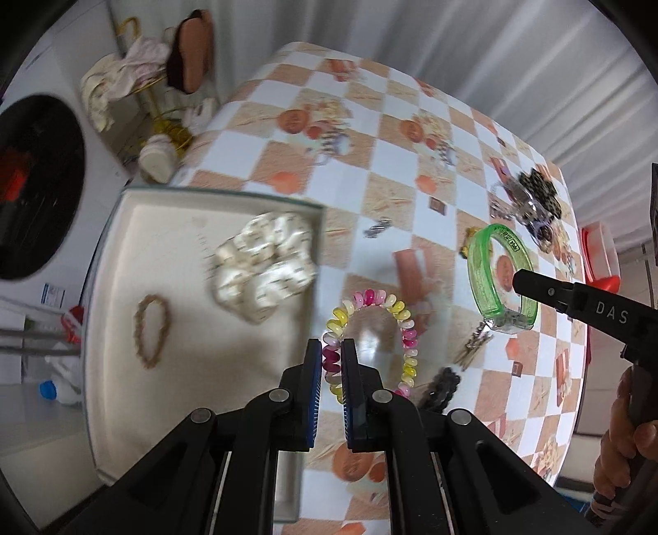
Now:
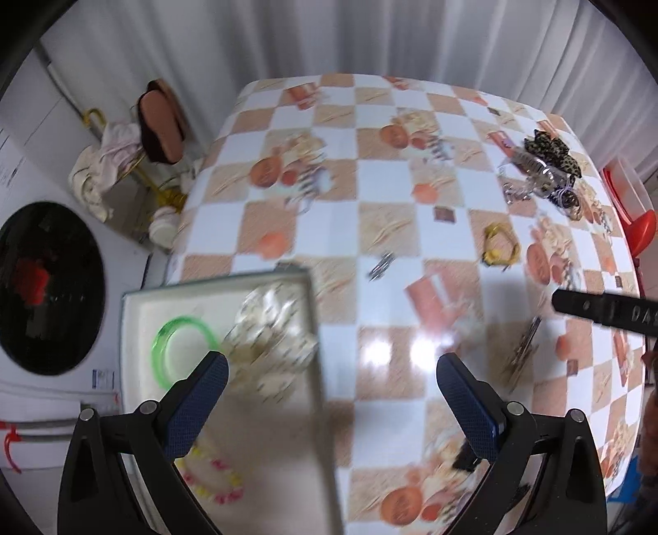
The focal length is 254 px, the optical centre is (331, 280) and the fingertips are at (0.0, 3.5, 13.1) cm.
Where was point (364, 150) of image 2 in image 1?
[384, 133]
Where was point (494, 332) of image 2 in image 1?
[458, 314]
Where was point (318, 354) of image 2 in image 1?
[315, 283]
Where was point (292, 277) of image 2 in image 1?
[306, 211]
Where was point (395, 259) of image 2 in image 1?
[390, 227]
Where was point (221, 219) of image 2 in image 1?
[241, 147]
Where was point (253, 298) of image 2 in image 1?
[264, 219]
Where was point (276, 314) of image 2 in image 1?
[284, 238]
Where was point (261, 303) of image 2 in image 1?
[272, 223]
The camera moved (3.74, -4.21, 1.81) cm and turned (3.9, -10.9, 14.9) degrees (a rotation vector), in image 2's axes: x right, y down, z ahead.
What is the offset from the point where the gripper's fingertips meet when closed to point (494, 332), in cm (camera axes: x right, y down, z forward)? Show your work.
Match in image 1: (458, 314)
Lens distortion: too large to triangulate
Depth by eye ≈ 21.2 cm
Right of the camera ≈ 16.3 cm
Down from the camera ≈ 5.1 cm
Offset = (right, down, depth) - fingertips = (16.3, 5.1, 21.2) - (0.0, 3.5, 13.1) = (16.3, 1.6, 8.1) cm
Between the fingers? no
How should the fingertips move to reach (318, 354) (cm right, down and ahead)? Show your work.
Match in image 1: (315, 283)
Lens distortion: small
With the camera's turn undone = (315, 283) rotated by (-3.9, 10.9, -14.9) degrees = (367, 298)
Parallax in y = 298 - 354 = -56 px
Pixels from centre = 298 - 280 = 18 px
Depth = (focal length * move down - pixels from centre * move ahead) / parallax = (254 * (-4.21) - 18 * 1.81) / (-56) = (-1069.34 - 32.58) / (-56) = -1101.92 / (-56) = 19.7 cm
Right of the camera = (x - centre x) * depth / focal length = (318 - 331) * 19.7 / 254 = -1.0 cm
Down from the camera = (y - centre y) * depth / focal length = (354 - 280) * 19.7 / 254 = 5.7 cm
Offset = (right, down, depth) - fingertips = (-1.0, 5.7, 19.7) - (0.0, 3.5, 13.1) = (-1.0, 2.2, 6.6) cm
Between the fingers? no
